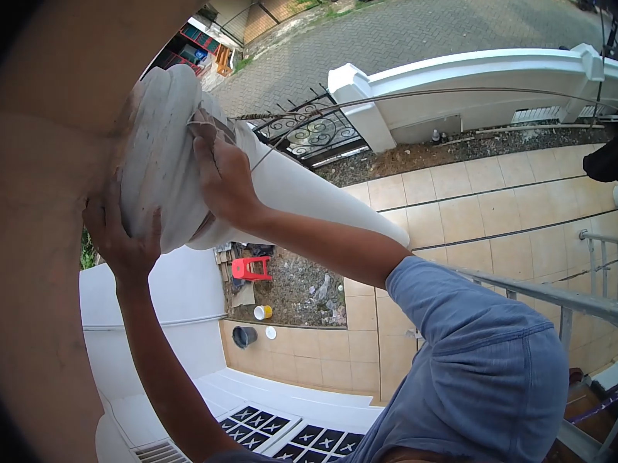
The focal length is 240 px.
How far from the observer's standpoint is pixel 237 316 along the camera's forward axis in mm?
3708

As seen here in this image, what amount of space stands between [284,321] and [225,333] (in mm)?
1316

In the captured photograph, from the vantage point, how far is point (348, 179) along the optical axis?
2.927 meters

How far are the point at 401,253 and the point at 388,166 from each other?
2551 millimetres

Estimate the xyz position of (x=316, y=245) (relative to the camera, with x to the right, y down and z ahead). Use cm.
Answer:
(0.9, 1.7, 29.0)

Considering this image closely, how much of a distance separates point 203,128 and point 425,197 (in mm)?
2435

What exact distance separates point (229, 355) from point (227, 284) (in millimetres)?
1283

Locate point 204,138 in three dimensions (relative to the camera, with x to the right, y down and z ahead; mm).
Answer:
(-118, -103, 232)

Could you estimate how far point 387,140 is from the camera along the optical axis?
2312mm

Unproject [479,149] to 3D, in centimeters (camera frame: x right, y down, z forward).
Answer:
(198.0, -96.9, 211.5)

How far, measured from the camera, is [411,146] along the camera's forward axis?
244.2 centimetres

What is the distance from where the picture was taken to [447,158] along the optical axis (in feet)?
7.445

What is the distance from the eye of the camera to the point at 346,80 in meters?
1.536

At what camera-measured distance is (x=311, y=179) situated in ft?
2.060

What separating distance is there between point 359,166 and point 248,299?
8.482 ft

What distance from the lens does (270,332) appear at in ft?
10.505

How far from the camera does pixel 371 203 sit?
2607 millimetres

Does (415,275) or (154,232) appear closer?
(154,232)

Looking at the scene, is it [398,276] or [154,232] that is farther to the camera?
[398,276]

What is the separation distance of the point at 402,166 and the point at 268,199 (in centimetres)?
244.1
